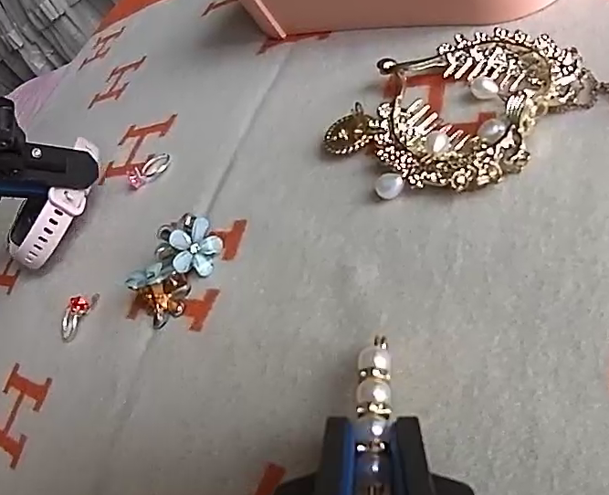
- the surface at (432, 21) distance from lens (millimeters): 209
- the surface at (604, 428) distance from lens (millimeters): 100
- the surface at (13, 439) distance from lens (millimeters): 216
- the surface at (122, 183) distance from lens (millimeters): 276
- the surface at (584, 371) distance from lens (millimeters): 110
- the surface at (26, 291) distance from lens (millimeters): 277
